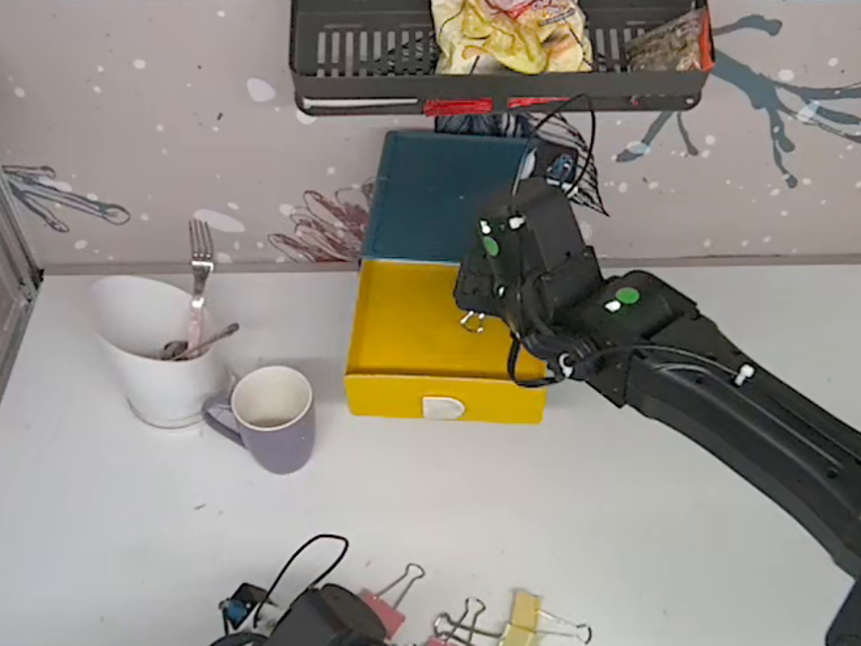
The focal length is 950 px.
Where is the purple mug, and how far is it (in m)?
(271, 408), 1.015 m
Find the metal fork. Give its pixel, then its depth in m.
(201, 239), 1.040 m
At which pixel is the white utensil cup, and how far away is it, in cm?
(144, 325), 105.3 cm
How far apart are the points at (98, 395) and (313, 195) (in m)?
0.361
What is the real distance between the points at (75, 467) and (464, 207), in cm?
51.0
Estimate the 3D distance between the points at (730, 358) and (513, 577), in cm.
43.6
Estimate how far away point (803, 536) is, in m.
0.559
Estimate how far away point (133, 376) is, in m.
1.001
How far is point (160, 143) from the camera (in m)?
1.138
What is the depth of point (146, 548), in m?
0.997
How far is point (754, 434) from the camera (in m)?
0.560
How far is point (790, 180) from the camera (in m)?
1.211
